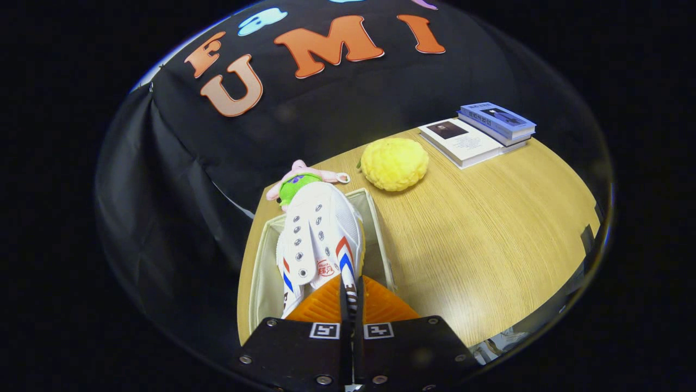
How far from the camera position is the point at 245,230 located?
3.076 feet

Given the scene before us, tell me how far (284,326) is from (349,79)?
2.445 ft

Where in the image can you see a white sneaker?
(321, 239)

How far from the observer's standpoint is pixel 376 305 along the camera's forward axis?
0.307 ft

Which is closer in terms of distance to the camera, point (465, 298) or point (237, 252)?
point (465, 298)

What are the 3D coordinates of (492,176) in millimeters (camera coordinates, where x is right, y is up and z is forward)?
(363, 80, 352)

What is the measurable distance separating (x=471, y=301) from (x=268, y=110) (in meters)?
0.897

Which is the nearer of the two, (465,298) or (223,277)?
(465,298)

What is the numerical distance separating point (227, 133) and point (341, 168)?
23.14 inches

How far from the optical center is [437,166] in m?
0.454

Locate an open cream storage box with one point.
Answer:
(377, 241)

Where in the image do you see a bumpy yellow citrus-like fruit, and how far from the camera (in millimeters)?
[395,163], 375 millimeters

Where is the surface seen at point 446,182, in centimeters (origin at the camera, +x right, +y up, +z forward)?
(23.6, 6.0, 40.2)

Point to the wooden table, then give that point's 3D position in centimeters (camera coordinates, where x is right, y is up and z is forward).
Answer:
(489, 234), at (26.4, -6.9, 26.4)

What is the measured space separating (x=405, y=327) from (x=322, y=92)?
2.443 feet

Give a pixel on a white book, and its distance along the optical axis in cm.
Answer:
(462, 142), 42.7 cm

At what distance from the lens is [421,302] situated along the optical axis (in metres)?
0.232

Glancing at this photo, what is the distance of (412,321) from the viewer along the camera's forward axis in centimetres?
6.6

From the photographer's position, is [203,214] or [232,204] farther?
[232,204]

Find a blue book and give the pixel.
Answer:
(497, 122)

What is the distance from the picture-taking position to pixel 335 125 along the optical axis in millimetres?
664

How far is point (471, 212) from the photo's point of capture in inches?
12.45

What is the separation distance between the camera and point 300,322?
6.7 centimetres
